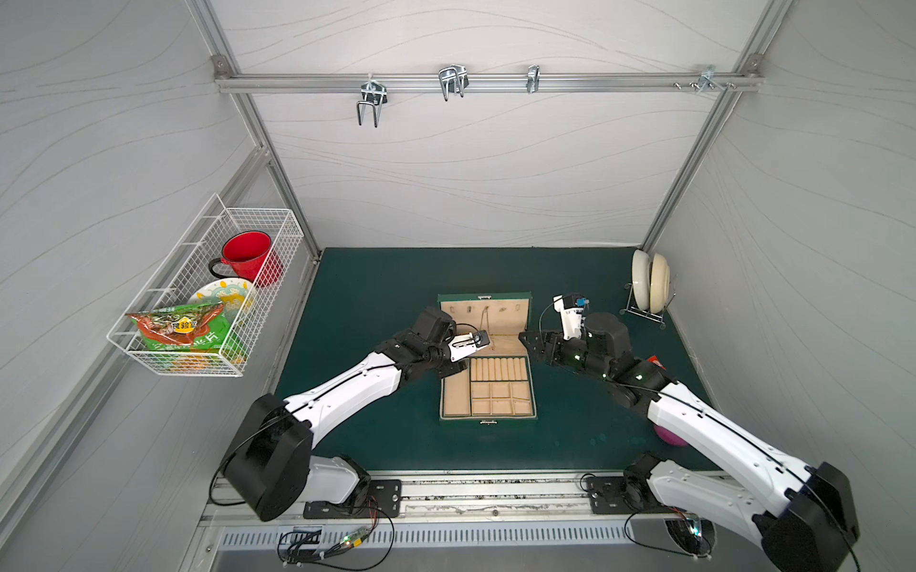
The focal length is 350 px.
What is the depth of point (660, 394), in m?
0.537
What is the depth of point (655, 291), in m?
0.942
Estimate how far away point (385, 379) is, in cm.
56.0
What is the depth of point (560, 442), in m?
0.828
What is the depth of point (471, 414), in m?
0.812
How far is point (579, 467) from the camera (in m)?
0.799
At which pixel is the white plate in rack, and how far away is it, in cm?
(641, 259), 98.0 cm
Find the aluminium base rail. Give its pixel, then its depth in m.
(549, 496), 0.768 m
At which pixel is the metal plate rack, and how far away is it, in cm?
(658, 318), 101.6 cm
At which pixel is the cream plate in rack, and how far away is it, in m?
(660, 277), 0.942 m
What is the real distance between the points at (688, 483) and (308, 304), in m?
1.042
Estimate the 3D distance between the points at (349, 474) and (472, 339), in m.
0.331
